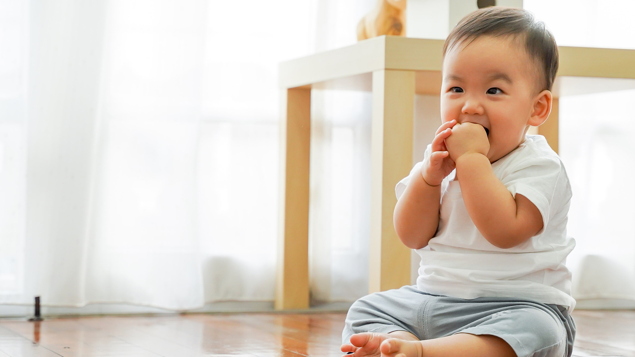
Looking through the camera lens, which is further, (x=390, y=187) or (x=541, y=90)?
(x=390, y=187)

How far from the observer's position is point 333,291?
179 cm

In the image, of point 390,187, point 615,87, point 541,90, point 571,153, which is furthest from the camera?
point 571,153

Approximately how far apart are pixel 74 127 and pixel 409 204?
0.79 m

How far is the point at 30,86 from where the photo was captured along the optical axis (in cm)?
163

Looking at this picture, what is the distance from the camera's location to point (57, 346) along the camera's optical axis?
4.14ft

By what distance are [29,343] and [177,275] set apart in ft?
1.36

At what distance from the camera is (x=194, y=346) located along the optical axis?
127 centimetres

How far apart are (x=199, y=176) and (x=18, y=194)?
1.06 feet

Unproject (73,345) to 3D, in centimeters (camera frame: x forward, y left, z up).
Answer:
(127, 34, -23)

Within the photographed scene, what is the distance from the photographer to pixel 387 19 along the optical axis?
167 centimetres

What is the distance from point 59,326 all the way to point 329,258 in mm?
540

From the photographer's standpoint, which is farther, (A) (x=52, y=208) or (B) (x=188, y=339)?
(A) (x=52, y=208)

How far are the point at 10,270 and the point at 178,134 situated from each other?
0.39 metres

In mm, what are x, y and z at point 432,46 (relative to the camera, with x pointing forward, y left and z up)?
(1374, -178, 206)

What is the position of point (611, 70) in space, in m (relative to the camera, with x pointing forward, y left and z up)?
(1.49, -0.50, 0.18)

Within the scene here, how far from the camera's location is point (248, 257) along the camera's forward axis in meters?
1.76

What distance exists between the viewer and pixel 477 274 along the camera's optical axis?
106cm

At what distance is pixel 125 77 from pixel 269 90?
0.92 feet

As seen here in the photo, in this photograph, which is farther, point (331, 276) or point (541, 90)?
point (331, 276)

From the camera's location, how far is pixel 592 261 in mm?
1908

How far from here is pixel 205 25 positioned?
1.71 meters

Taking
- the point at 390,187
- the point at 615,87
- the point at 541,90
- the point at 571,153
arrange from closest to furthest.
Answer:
1. the point at 541,90
2. the point at 390,187
3. the point at 615,87
4. the point at 571,153
